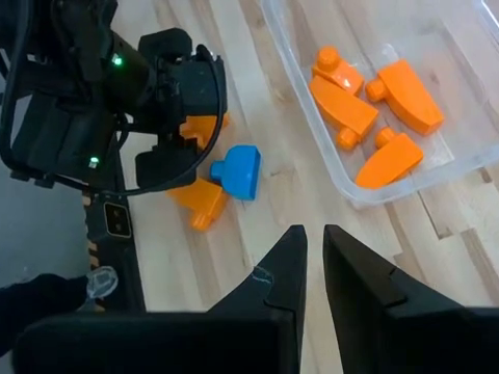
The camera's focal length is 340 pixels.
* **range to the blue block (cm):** 41.5
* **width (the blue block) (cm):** 6.0
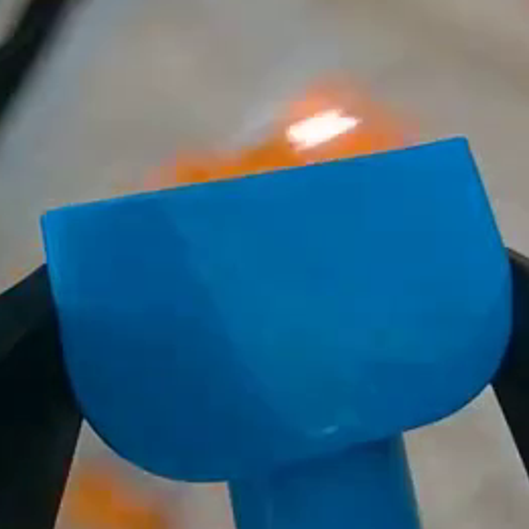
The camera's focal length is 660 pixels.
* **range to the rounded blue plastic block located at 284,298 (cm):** 8.2
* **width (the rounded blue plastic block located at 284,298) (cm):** 3.6
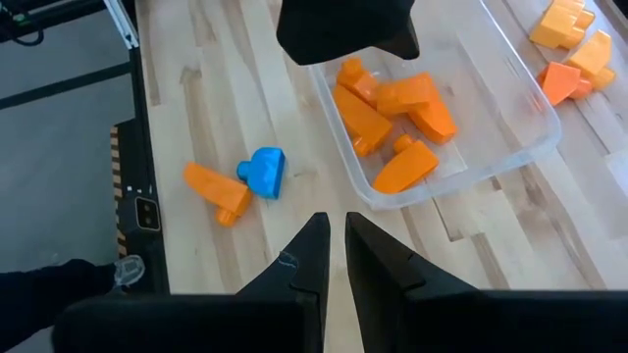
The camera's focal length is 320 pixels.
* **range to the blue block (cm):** 41.6
